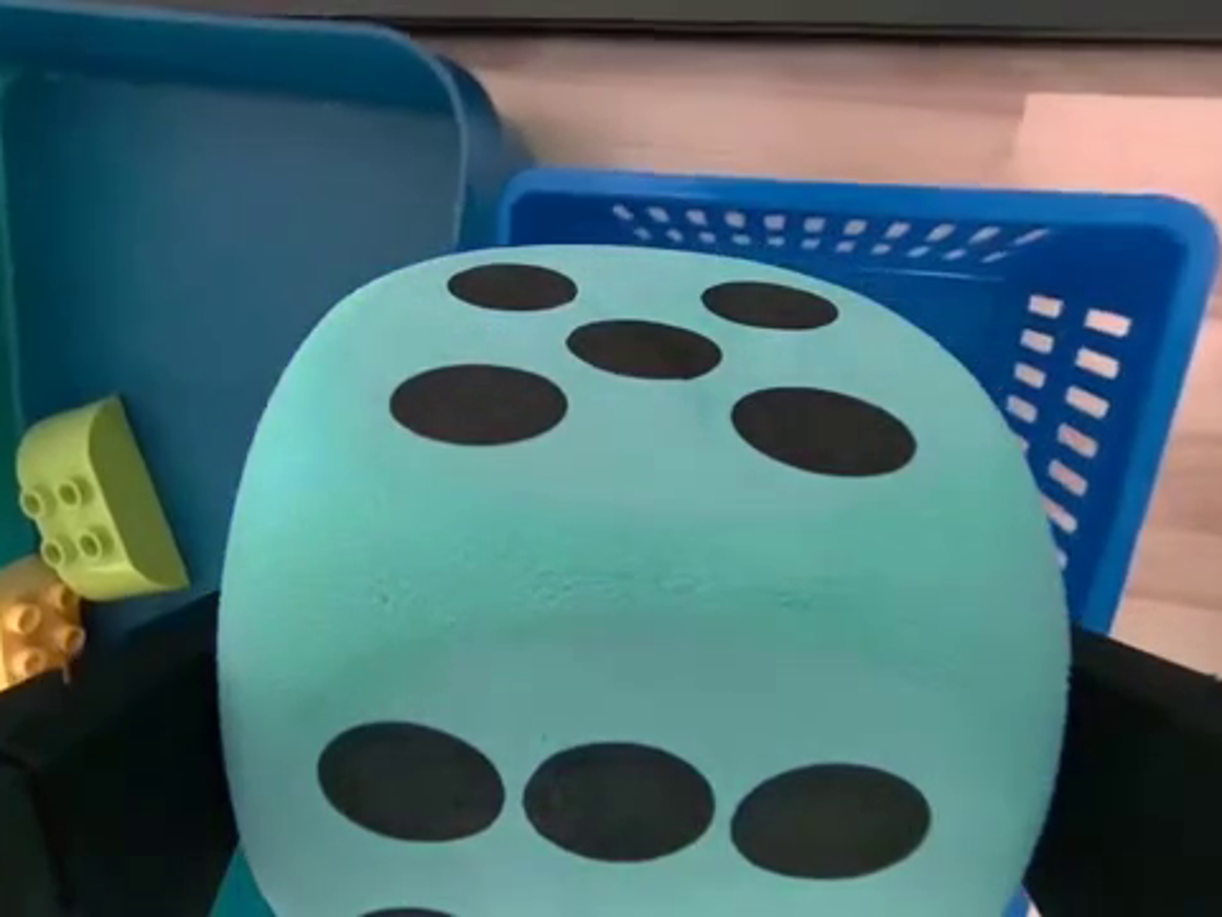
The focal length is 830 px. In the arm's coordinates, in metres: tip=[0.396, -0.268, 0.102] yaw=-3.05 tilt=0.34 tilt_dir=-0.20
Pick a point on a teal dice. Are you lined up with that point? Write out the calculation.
Teal dice: at (647, 638)
Where the gripper would land: (613, 602)
Offset right in the image ≈ 0.011 m
Offset up in the image ≈ 0.014 m (measured in the arm's xy plane; from this camera angle, the point appears below the landing spot)
Image right, in the arm's axes = (cos(yaw), sin(yaw)) = (cos(-3.05), sin(-3.05)) = (-0.996, -0.091)
Image up, in the arm's axes = (-sin(yaw), cos(yaw)) = (0.091, -0.996)
Move = offset right * image right + offset up * image up = 0.011 * (-0.996, -0.091) + 0.014 * (0.091, -0.996) = (-0.010, -0.015) m
Goal = tip + move = (0.396, -0.268) + (-0.010, -0.015) = (0.386, -0.283) m
Length of the move = sqrt((-0.010)^2 + (-0.015)^2) = 0.018 m
Lined up (within 0.02 m)? 0.018 < 0.02, so yes
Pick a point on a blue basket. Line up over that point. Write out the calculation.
Blue basket: at (1055, 281)
Where the gripper would land: (613, 602)
Offset right in the image ≈ 0.064 m
Offset up in the image ≈ 0.039 m
Image right, in the arm's axes = (cos(yaw), sin(yaw)) = (cos(-3.05), sin(-3.05)) = (-0.996, -0.091)
Image up, in the arm's axes = (-sin(yaw), cos(yaw)) = (0.091, -0.996)
Move = offset right * image right + offset up * image up = 0.064 * (-0.996, -0.091) + 0.039 * (0.091, -0.996) = (-0.060, -0.045) m
Goal = tip + move = (0.396, -0.268) + (-0.060, -0.045) = (0.336, -0.313) m
Length of the move = sqrt((-0.060)^2 + (-0.045)^2) = 0.075 m
Lined up before moving (within 0.02 m)? 0.075 >= 0.02, so no
